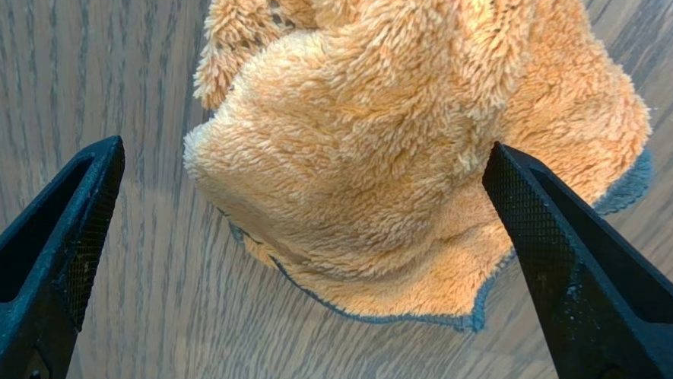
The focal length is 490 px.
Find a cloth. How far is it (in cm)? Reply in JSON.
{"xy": [388, 93], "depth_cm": 9.5}
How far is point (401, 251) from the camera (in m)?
0.139
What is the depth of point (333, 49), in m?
0.092
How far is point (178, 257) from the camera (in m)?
0.208
